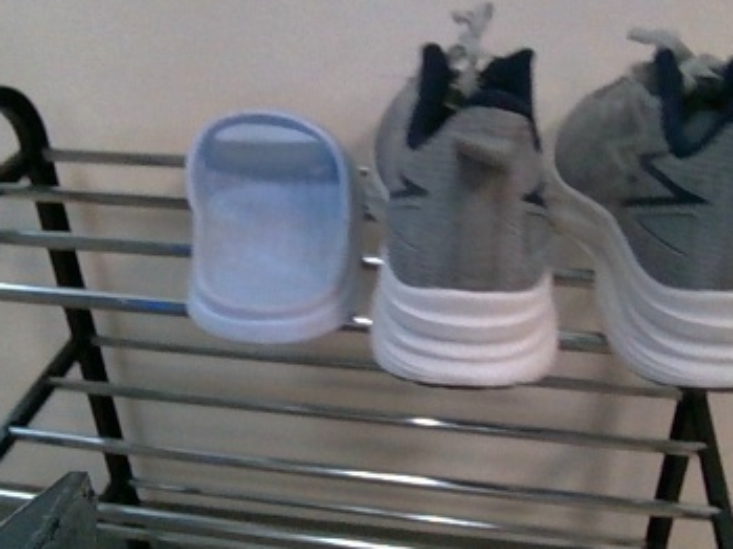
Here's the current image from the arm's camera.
Query: Quick check: fingertips to the sneaker located at (x=463, y=304), along the approach axis, how far? Roughly is fine.
Result: 0.23 m more.
Query: Looking at the image, is the sneaker located at (x=463, y=304) situated on the gripper's left or right?
Result: Going by the photo, right.
